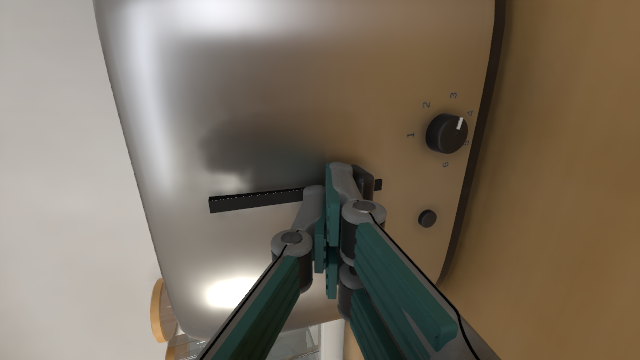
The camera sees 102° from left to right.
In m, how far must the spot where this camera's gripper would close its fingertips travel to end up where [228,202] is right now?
0.051

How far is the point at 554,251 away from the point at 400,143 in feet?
0.345

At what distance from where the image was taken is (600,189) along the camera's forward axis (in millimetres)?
126

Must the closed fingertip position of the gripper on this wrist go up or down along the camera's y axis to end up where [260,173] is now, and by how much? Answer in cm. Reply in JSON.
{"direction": "up", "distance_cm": 2.0}

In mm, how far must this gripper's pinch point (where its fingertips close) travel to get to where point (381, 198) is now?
52

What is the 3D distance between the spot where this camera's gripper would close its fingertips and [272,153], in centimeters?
4.2

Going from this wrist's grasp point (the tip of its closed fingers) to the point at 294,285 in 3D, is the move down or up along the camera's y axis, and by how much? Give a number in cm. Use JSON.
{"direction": "down", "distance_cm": 1.7}

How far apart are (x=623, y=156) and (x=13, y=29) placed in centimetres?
56.5

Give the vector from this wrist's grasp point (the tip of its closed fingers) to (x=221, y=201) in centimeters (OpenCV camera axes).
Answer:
(-5.3, -0.6, 0.3)

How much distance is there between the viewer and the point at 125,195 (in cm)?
41.3

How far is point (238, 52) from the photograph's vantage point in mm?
117

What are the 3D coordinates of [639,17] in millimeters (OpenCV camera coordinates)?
(132, -67, 108)

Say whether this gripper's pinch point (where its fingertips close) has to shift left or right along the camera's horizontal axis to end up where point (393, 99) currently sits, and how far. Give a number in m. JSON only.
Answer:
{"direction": "right", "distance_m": 0.037}

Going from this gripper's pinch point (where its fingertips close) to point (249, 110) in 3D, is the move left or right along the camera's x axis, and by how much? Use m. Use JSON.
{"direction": "left", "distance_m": 0.037}

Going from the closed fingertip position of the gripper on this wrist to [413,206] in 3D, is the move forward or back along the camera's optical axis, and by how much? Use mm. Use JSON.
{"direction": "forward", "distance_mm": 47}

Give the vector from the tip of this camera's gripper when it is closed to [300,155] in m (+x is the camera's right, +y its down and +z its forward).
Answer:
(-0.014, -0.030, 0.011)

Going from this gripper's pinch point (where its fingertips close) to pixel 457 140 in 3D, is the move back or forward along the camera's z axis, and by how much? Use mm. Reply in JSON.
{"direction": "forward", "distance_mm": 25}

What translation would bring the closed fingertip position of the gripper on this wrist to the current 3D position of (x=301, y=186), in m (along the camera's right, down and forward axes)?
(-0.014, -0.013, 0.018)

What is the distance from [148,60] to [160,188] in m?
0.059

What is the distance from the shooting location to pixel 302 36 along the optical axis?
0.400 feet
